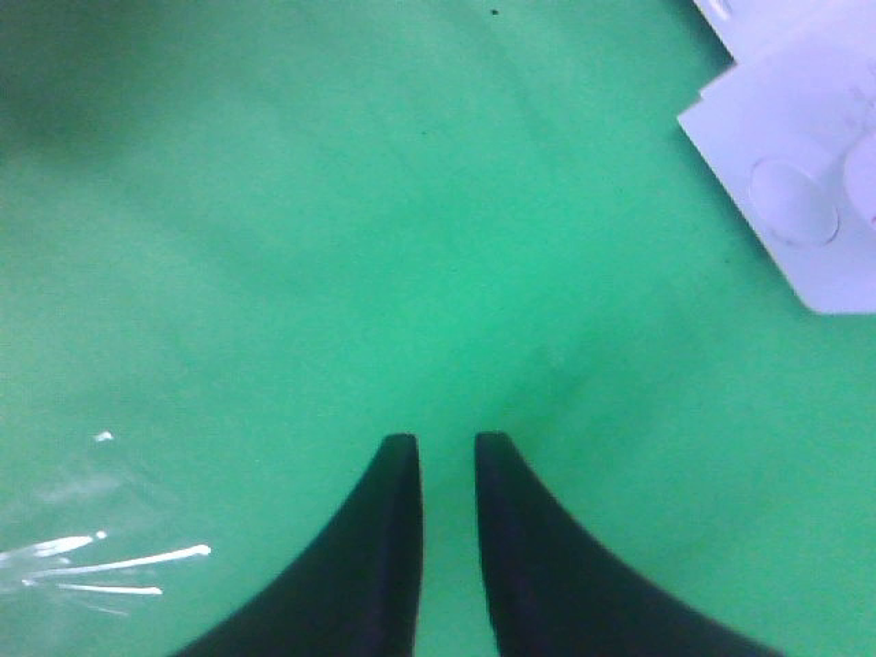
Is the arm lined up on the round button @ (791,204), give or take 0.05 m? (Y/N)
N
